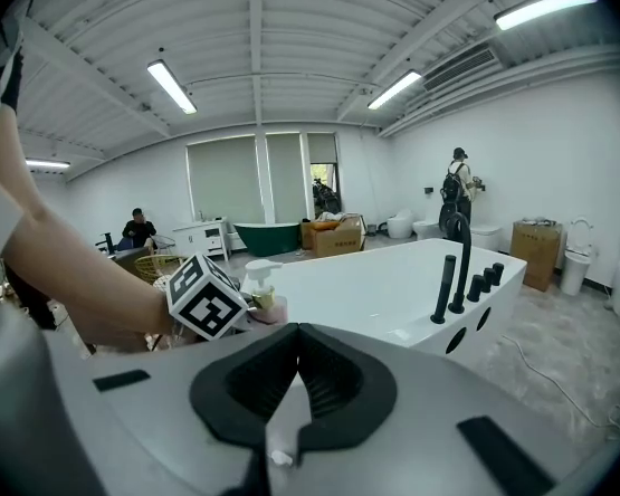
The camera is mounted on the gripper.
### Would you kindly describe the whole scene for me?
The camera looks over a gripper with dark jaws towards a white tub with black fittings, while an arm reaches in from the left near a cube with black-and-white markers. Further back are a green tub, boxes, toilets, a seated person and a standing person with a backpack. Long lights hang from the white ceiling, and blinds cover much of the windows.

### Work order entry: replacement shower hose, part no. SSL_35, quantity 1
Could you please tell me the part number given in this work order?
SSL_35

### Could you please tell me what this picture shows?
It shows a wide-angle view, from just behind a gripper, of a bright room with bathroom fixtures, cardboard boxes and a few people.

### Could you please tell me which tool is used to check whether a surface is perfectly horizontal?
A spirit level.

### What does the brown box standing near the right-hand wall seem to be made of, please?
It looks like cardboard.

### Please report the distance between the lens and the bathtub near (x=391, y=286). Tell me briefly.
0.8 m.

